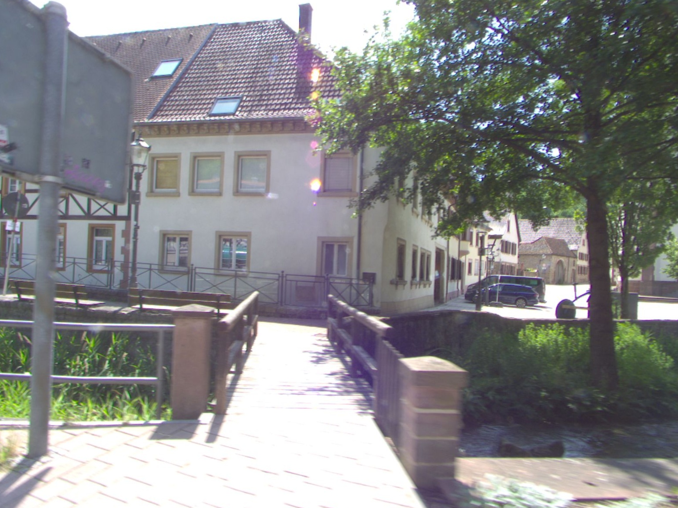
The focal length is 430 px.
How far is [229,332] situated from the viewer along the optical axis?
8.29 meters

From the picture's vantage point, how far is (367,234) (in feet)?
48.1

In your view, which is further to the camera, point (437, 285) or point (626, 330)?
point (437, 285)

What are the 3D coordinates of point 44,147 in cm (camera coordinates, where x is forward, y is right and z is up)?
(306, -220, 77)

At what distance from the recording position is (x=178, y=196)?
1593 centimetres

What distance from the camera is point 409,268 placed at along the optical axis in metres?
17.5

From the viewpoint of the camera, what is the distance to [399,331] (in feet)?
36.2

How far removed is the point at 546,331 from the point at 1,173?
16.4m

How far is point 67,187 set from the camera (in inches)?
131

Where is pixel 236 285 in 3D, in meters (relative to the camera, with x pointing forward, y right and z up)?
(12.36, -3.03, -0.90)

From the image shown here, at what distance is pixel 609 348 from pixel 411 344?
450cm

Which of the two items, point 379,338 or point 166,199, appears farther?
point 166,199

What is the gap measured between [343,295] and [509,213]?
263 inches

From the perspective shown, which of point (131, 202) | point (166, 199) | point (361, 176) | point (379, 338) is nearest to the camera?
point (131, 202)

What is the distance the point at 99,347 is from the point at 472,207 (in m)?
9.53

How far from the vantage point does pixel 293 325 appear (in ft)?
34.7

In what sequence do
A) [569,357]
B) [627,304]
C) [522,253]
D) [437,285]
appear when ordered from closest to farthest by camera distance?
[569,357], [627,304], [437,285], [522,253]

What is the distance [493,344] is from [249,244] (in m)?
8.71

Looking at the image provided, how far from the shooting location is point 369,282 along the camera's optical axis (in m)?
14.5

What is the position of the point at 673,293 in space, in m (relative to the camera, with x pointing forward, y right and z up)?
(42.02, 31.18, -3.59)

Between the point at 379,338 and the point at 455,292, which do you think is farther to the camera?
the point at 455,292

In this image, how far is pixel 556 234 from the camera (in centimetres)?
8048

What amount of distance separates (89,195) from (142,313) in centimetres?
518
